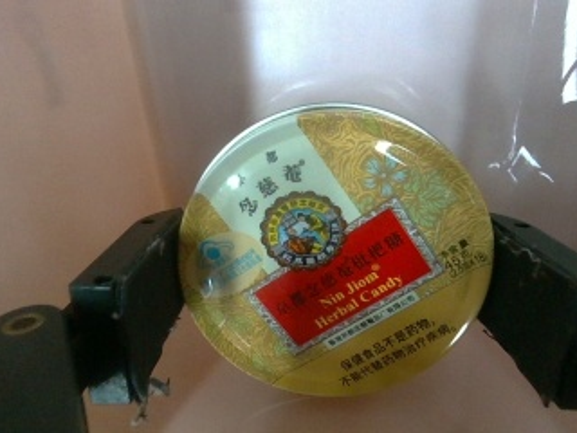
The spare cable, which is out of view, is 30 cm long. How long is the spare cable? 30 cm
Which is nearer to us in this shot, the spot at (421, 255) or the spot at (363, 65)? the spot at (421, 255)
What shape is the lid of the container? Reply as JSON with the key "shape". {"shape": "round"}
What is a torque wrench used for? It is used to tighten a bolt or nut to a set amount of torque.
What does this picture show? A gold-colored tin of Nin Jiom Herbal Candy is held between two black gripper fingers above a pale, shiny surface.
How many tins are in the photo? Just one
